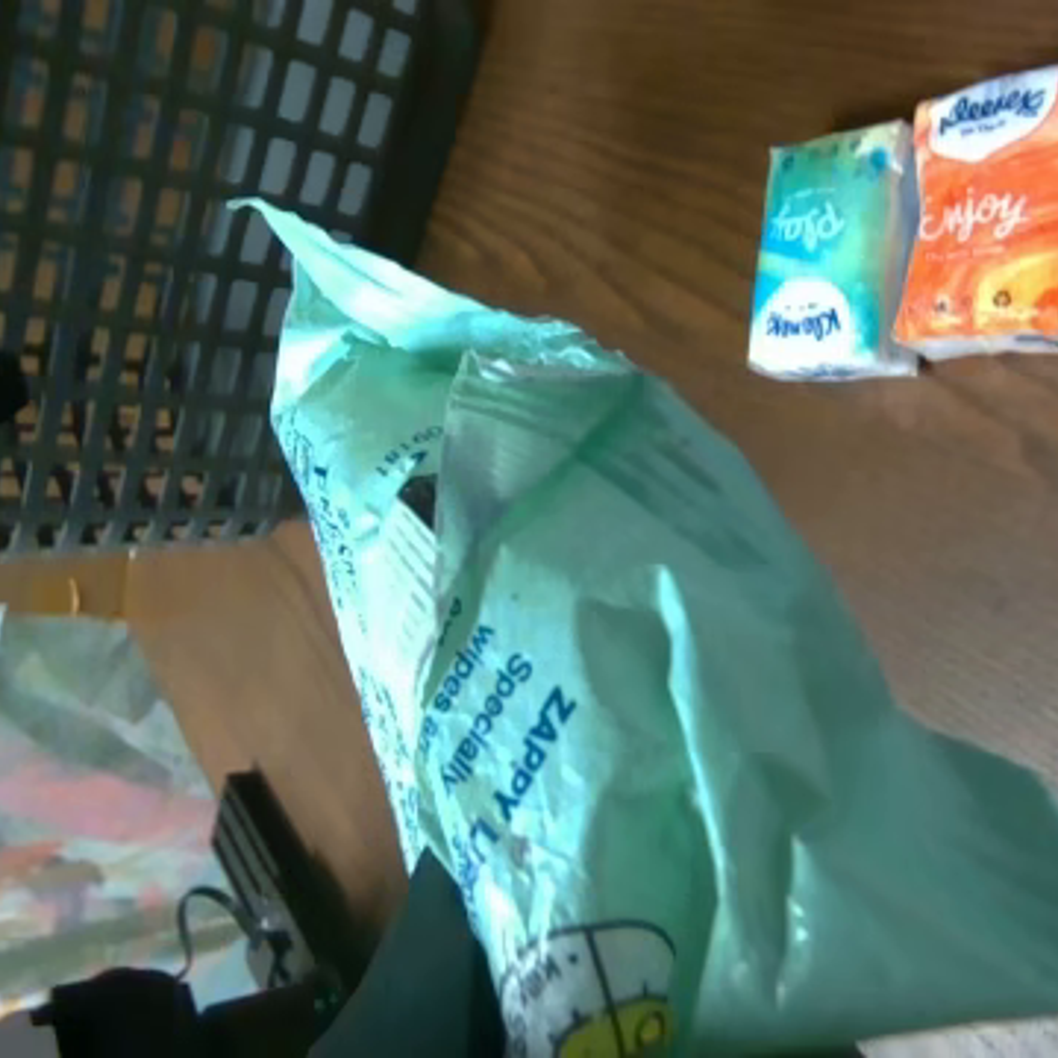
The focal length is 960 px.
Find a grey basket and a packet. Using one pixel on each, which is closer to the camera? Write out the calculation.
Grey basket: at (57, 127), depth ~ 39.9 cm
Packet: at (1024, 142), depth ~ 24.9 cm
Compare the depths: 24.9 < 39.9
Closer: packet
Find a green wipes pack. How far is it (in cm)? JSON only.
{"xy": [768, 877], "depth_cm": 6.7}
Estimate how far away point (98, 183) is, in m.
0.418
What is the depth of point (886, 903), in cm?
6.8
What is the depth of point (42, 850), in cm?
102.3
